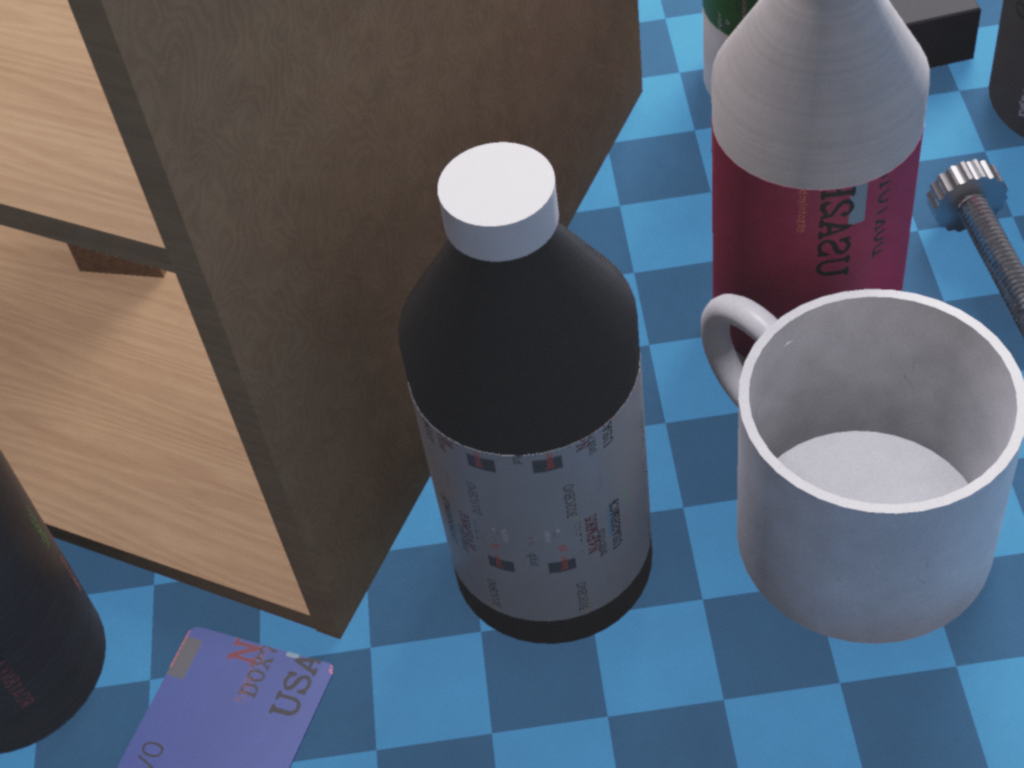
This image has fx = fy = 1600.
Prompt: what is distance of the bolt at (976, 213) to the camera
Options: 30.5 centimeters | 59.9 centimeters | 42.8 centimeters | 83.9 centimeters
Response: 59.9 centimeters

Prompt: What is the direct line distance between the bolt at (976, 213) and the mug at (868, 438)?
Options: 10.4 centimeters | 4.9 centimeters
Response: 10.4 centimeters

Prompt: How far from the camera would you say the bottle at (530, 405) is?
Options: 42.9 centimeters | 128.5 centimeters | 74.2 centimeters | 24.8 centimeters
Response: 42.9 centimeters

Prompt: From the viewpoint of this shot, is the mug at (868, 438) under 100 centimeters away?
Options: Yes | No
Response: Yes

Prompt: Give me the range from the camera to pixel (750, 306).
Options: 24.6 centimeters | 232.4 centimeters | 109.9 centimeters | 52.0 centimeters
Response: 52.0 centimeters

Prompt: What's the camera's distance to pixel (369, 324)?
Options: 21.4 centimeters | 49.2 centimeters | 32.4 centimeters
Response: 49.2 centimeters

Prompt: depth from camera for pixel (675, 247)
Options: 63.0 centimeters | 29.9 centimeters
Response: 63.0 centimeters

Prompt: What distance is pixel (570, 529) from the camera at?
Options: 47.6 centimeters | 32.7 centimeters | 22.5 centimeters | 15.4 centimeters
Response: 47.6 centimeters

